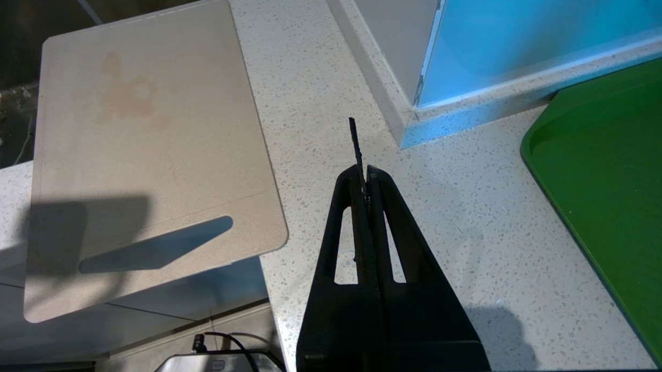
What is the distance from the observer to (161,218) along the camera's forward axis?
345 mm

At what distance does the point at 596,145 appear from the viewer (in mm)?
373

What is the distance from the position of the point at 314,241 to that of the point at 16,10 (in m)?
0.719

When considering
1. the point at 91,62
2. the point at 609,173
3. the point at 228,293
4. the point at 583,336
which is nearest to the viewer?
the point at 583,336

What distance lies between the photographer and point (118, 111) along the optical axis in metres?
0.403

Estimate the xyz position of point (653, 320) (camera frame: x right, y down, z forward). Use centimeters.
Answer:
(27.2, 11.3, 28.6)

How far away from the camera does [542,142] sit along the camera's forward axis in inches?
14.81

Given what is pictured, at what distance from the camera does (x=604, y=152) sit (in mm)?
369

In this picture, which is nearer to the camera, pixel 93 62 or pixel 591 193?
pixel 591 193

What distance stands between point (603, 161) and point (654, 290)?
0.135m

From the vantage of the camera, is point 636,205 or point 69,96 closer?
point 636,205

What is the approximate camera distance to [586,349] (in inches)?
11.18

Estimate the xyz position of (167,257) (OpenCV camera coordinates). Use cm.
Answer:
(-15.7, 6.9, 32.9)

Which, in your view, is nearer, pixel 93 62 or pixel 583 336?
pixel 583 336

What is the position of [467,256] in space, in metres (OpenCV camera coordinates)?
(0.127, 0.066, 0.321)

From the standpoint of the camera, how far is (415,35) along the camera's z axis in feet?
0.967

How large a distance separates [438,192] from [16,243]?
1.397ft

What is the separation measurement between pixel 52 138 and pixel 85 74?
0.094 meters

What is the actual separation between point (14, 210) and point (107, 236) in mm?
113

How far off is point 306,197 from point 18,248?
29.2cm

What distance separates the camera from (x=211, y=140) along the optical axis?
384 mm

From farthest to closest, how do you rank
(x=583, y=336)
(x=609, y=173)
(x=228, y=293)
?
(x=228, y=293) > (x=609, y=173) > (x=583, y=336)

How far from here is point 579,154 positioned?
1.209ft
